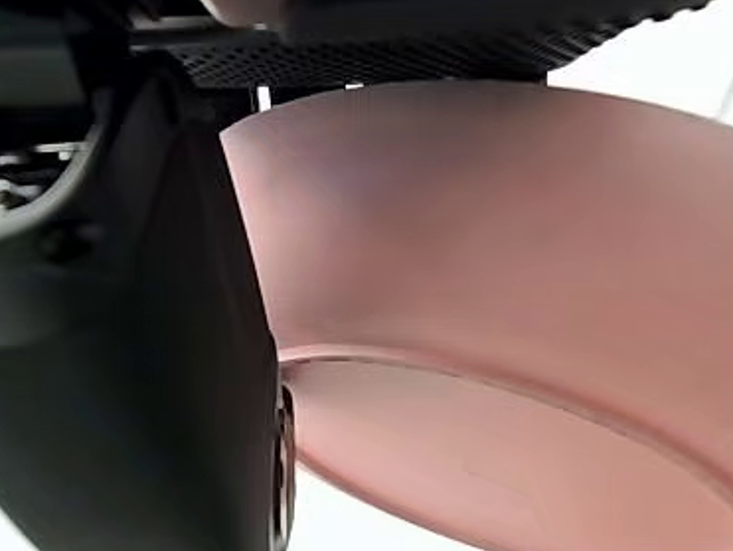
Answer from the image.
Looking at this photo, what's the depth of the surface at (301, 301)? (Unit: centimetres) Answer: 9.1 cm
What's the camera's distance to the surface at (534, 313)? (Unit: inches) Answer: 3.2 in
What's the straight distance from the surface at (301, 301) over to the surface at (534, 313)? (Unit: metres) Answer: 0.034 m
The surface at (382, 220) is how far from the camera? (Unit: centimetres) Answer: 8.8 cm
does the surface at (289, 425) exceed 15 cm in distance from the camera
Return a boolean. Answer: False
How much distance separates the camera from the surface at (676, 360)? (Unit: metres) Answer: 0.081 m
